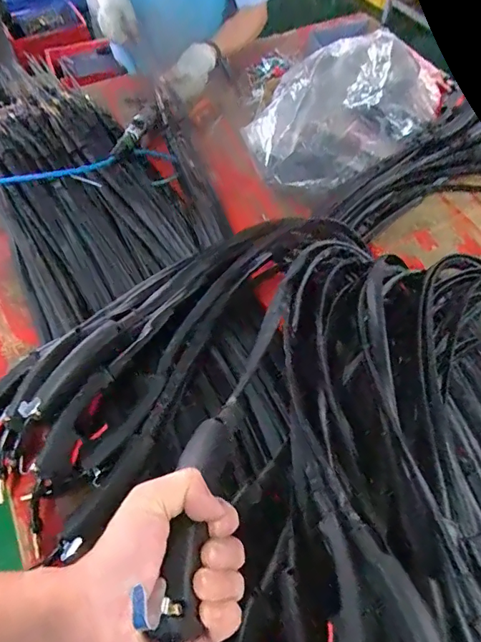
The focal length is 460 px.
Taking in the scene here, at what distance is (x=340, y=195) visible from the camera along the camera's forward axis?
89.9cm

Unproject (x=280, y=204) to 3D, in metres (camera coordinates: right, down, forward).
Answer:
(0.079, -0.232, 0.920)

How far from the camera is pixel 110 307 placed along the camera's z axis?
728 millimetres

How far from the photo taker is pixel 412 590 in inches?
17.88

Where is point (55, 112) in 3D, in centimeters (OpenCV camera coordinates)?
(-39.0, -43.9, 97.3)

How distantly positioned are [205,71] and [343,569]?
3.340 ft

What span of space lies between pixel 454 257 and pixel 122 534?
71.4 centimetres

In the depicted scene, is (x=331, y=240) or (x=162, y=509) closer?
(x=162, y=509)

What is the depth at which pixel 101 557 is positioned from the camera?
0.885ft

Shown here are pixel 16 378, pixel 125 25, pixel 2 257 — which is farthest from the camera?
pixel 125 25

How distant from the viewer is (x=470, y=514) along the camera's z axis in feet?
1.877

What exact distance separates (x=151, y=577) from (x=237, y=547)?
7.1 cm

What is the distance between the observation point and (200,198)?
994 mm

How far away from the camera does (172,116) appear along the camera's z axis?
1046mm

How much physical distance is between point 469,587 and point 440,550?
0.139 feet

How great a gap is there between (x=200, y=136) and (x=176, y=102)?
90mm

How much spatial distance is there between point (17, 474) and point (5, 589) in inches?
16.23

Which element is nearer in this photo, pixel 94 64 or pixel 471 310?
pixel 471 310

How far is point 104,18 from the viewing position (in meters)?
1.158

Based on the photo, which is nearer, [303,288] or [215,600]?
[215,600]

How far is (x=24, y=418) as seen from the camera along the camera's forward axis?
2.023ft

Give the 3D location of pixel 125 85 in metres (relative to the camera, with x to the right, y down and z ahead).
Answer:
(-0.291, -0.596, 1.168)

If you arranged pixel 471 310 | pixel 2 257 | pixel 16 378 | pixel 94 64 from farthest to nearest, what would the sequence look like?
1. pixel 94 64
2. pixel 2 257
3. pixel 471 310
4. pixel 16 378
